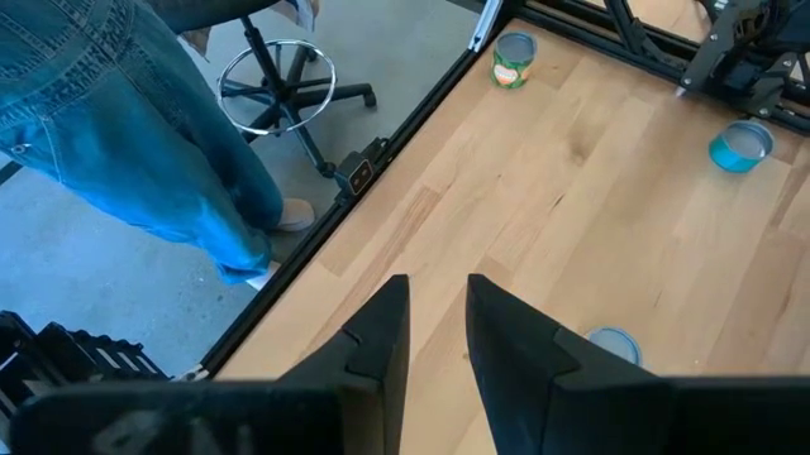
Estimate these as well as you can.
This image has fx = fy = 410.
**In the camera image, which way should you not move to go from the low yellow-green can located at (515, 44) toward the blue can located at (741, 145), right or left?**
Left

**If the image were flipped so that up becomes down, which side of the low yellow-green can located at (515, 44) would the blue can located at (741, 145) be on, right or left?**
Right

